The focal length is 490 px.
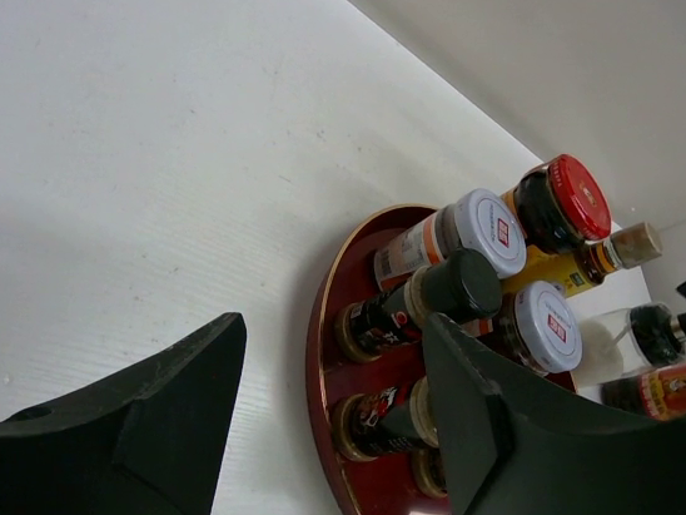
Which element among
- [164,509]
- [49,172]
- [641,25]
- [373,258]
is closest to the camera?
[164,509]

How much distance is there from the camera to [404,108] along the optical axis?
50.3 centimetres

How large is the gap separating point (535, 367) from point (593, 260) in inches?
4.26

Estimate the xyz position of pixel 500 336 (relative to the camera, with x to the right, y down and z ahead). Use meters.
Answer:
(0.103, 0.052, 0.316)

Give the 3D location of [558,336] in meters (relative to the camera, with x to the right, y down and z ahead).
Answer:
(0.140, 0.051, 0.312)

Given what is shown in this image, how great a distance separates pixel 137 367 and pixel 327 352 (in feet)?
0.712

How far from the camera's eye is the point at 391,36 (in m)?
0.546

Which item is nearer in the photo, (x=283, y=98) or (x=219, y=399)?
(x=219, y=399)

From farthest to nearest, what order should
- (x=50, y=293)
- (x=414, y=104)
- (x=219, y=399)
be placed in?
(x=414, y=104), (x=50, y=293), (x=219, y=399)

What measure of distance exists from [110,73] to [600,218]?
1.082 ft

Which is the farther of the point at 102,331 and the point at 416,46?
the point at 416,46

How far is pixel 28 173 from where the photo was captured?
9.43 inches

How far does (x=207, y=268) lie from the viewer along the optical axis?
0.927 ft

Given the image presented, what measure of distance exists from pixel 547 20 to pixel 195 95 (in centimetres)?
44.1

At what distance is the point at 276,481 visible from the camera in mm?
257

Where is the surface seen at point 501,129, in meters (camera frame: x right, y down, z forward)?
(0.211, -0.169, 0.650)

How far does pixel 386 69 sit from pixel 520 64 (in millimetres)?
211

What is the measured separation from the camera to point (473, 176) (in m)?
0.544

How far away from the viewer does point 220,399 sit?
12.5cm

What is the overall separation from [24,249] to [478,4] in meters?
0.528

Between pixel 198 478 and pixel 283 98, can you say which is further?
pixel 283 98

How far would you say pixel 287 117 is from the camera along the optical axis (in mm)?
380

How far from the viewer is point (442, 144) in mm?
525
